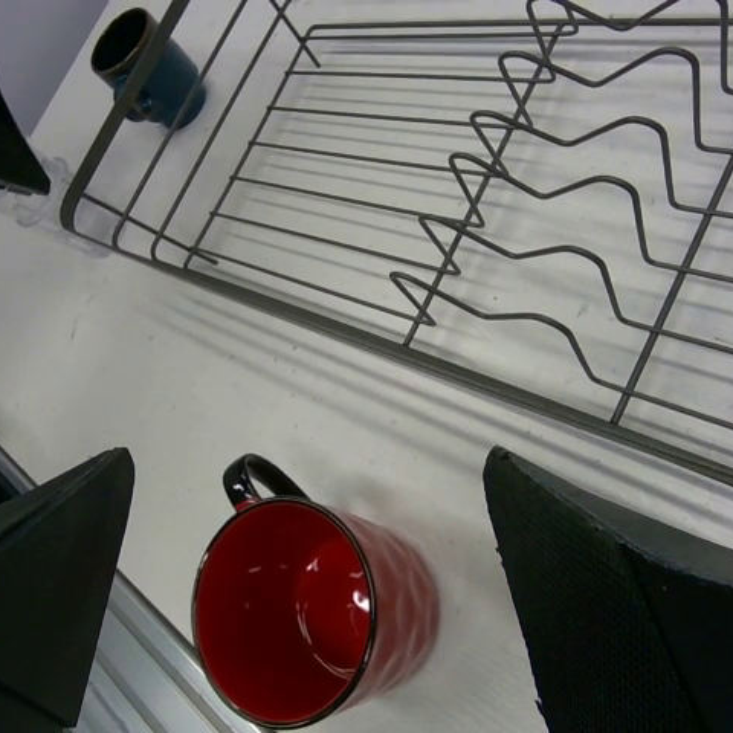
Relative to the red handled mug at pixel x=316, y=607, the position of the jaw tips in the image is higher.
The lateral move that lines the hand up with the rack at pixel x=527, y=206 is 5 inches to the right.
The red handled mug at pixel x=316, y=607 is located 7 inches from the end effector's fingertips.
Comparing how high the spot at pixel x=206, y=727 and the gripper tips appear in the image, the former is lower.
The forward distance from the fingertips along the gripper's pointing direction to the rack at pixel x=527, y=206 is 8 inches.
